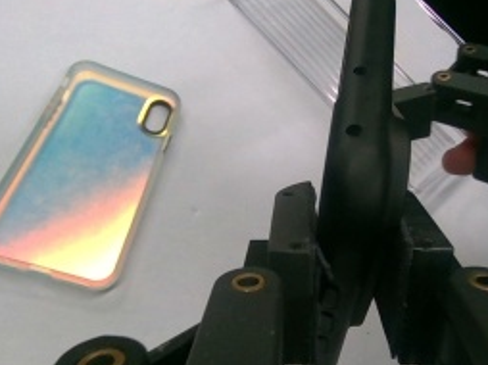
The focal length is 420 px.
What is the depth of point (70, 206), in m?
0.239
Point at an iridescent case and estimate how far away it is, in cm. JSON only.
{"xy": [56, 223], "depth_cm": 23.2}
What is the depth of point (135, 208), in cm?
25.3
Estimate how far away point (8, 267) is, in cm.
21.4
